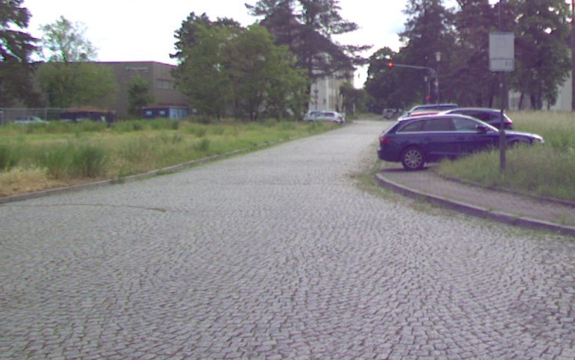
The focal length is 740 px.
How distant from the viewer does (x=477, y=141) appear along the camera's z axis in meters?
19.1

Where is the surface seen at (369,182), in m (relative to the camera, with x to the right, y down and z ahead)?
(2.02, 0.06, 18.13)

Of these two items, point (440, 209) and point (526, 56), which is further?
point (526, 56)

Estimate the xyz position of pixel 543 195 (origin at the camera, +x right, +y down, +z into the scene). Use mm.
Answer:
(4292, 298, 12024)

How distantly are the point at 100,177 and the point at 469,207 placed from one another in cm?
1032

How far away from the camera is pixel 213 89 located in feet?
243

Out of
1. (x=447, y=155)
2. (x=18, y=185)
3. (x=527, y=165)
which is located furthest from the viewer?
(x=447, y=155)

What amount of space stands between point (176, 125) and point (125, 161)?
40.6 m

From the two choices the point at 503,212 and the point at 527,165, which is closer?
the point at 503,212

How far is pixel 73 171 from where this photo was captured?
61.0 feet

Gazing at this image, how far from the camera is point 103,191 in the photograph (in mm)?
18280

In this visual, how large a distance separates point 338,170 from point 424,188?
657 cm

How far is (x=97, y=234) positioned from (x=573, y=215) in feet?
22.0

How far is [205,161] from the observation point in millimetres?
27098

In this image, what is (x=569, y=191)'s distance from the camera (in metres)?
11.8

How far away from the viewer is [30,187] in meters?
17.2

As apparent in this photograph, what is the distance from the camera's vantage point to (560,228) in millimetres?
9583

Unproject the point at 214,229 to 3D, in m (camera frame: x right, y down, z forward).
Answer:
(-0.94, 0.64, 10.83)

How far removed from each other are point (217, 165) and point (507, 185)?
14703mm

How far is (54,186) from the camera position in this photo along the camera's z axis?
17.7 m

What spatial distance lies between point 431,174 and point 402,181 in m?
1.46

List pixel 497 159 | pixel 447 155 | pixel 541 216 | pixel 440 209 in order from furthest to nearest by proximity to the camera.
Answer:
pixel 447 155 → pixel 497 159 → pixel 440 209 → pixel 541 216

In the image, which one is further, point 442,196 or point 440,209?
point 442,196
